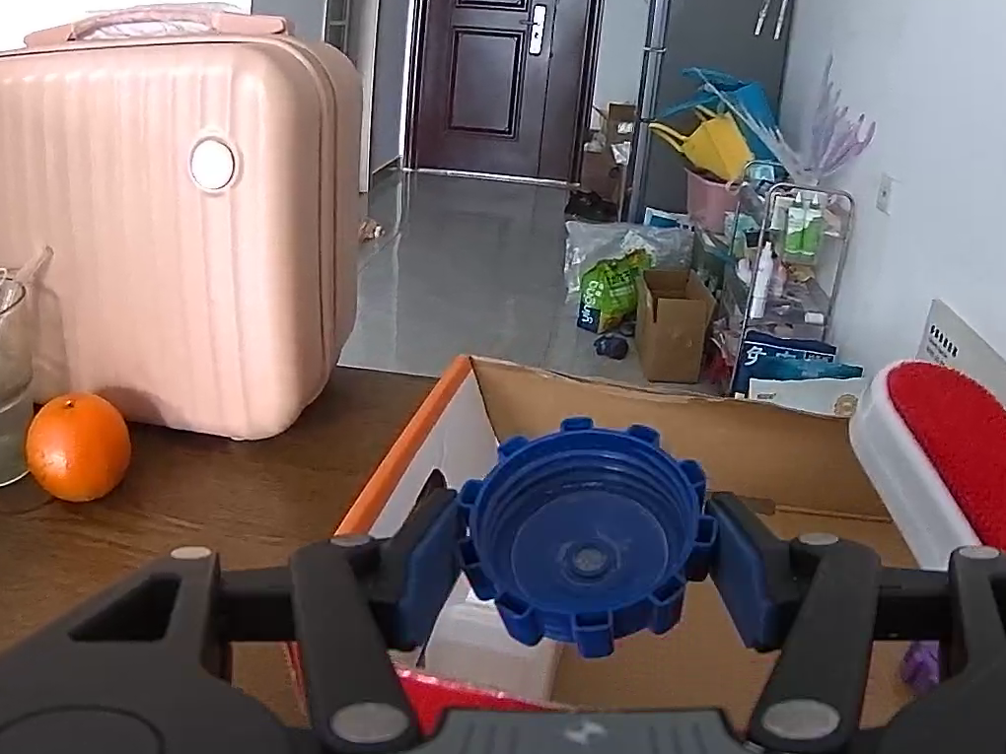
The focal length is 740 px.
(1) For a two-finger grasp, how wide is the blue ridged bottle cap at pixel (589, 530) (cm)?
Solution: 4.9 centimetres
(2) As seen in the photo, which lies farther from the camera: the cardboard box at pixel (797, 472) or the pink suitcase at pixel (183, 174)?
Solution: the cardboard box
